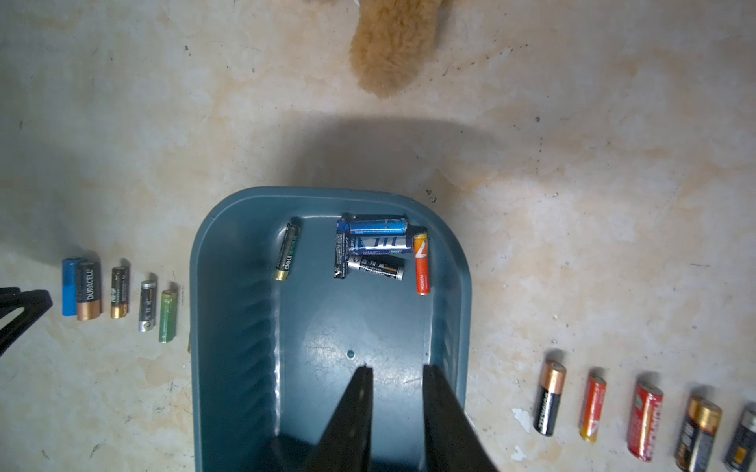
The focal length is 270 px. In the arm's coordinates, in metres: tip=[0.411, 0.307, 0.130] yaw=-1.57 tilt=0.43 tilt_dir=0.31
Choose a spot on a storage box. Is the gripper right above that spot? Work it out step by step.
Storage box: at (228, 286)
Spot straight below the gripper: (412, 294)
Gap right in the image ≈ -0.121 m
Gap up in the image ≈ 0.012 m
Image right, in the arm's axes = (cos(yaw), sin(yaw)) = (cos(-1.57), sin(-1.57)) = (0.001, -1.000)
Image up, in the arm's axes = (-sin(yaw), cos(yaw)) = (1.000, 0.001)
Move = gap right * image right + gap up * image up = -0.121 * (0.001, -1.000) + 0.012 * (1.000, 0.001) = (0.012, 0.121) m
New position = tip + move = (0.411, 0.307) + (0.012, 0.121) = (0.423, 0.428) m
Length of the move = sqrt(0.012^2 + 0.121^2) = 0.122 m
Lined up (within 0.02 m)? 0.122 >= 0.02, so no
